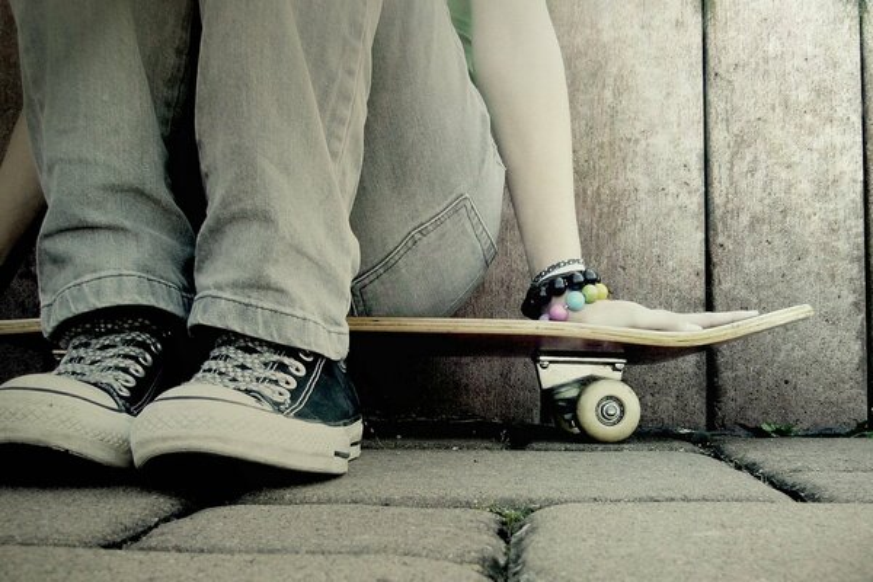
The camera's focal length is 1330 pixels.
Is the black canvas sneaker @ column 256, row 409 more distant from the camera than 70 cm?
yes
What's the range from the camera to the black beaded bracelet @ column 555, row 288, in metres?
That's 1.249 m.
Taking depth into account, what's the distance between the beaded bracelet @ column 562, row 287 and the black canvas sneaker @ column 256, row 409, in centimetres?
Roughly 41.2 cm in a straight line.
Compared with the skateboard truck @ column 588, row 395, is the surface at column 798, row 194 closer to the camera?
no
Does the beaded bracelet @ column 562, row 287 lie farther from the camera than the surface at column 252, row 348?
yes
